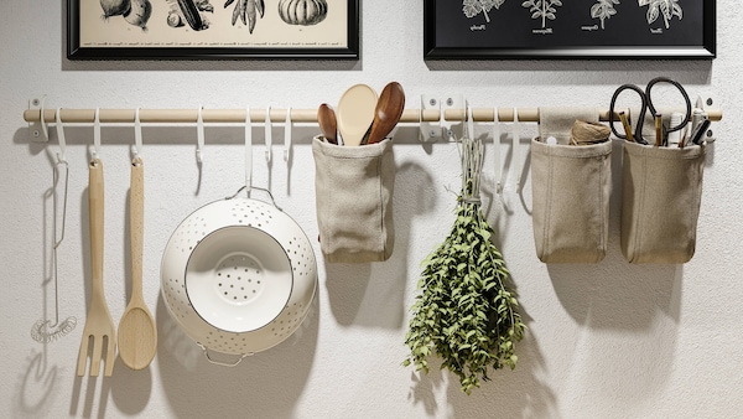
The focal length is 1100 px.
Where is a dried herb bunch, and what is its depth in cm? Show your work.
Location: (464, 294)
Endpoints: (462, 391), (472, 140)
Apparent size = √((472 - 462)² + (391 - 140)²) = 251 px
True size ≈ 35.7 cm
Distance from the camera = focal length × true size / apparent size = 1100 × 35.7 / 251 = 156.5 cm
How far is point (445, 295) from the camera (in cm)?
156.4
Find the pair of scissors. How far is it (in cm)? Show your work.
Location: (644, 110)
Endpoints: (609, 124), (689, 99)
Apparent size = √((689 - 609)² + (124 - 99)²) = 84 px
True size ≈ 11.8 cm
Distance from the camera = focal length × true size / apparent size = 1100 × 11.8 / 84 = 154.5 cm
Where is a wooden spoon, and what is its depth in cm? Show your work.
Location: (136, 306)
Endpoints: (136, 158), (136, 368)
Apparent size = 368 - 158 = 210 px
True size ≈ 31.0 cm
Distance from the camera = focal length × true size / apparent size = 1100 × 31.0 / 210 = 162.4 cm
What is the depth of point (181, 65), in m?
1.647
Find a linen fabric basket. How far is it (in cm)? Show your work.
Location: (570, 190)
Endpoints: (565, 108), (573, 262)
Apparent size = √((573 - 565)² + (262 - 108)²) = 154 px
True size ≈ 21.8 cm
Distance from the camera = focal length × true size / apparent size = 1100 × 21.8 / 154 = 155.7 cm
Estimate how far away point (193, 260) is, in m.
1.569
